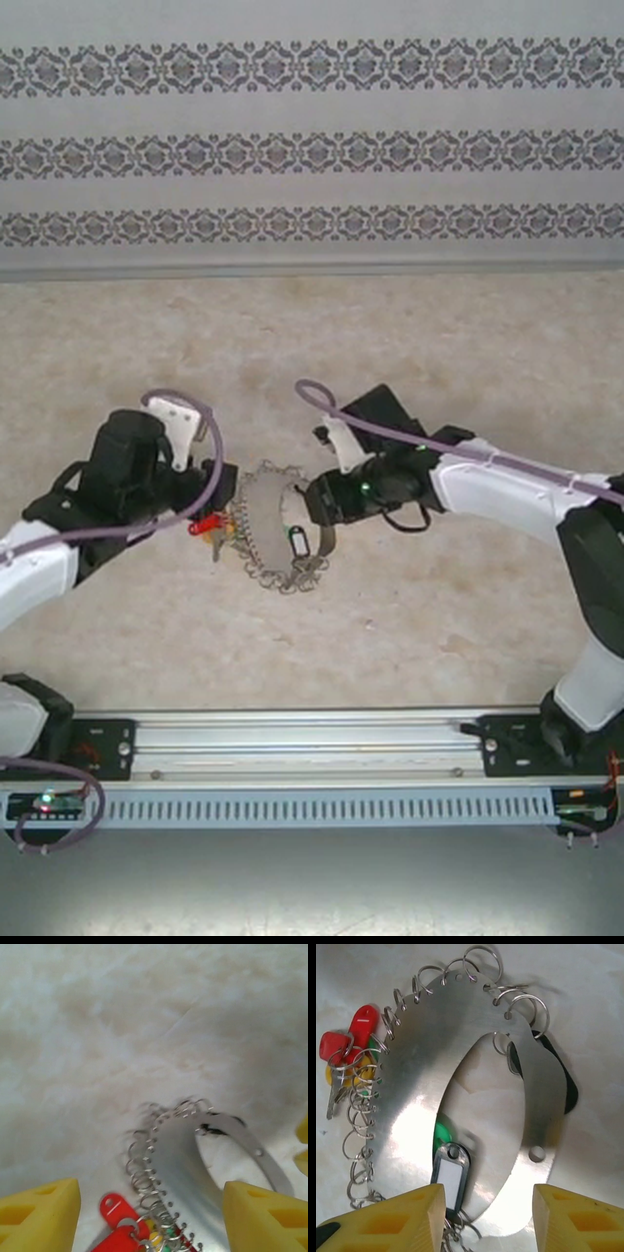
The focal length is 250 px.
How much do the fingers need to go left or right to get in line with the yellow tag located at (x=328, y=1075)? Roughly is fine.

left: 12 cm

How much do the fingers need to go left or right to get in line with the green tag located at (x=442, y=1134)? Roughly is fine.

left: 3 cm

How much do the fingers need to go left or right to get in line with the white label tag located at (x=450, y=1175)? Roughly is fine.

left: 2 cm

